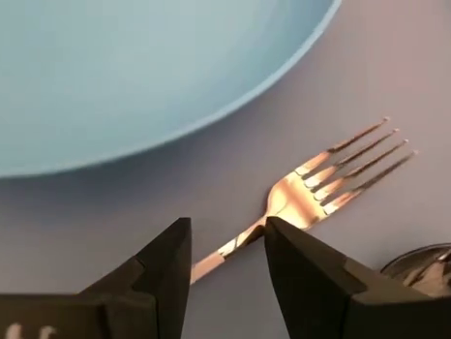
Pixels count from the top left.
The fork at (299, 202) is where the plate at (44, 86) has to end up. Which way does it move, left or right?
right

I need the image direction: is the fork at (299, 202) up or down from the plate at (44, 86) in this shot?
down

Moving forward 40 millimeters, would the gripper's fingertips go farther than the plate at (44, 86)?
yes

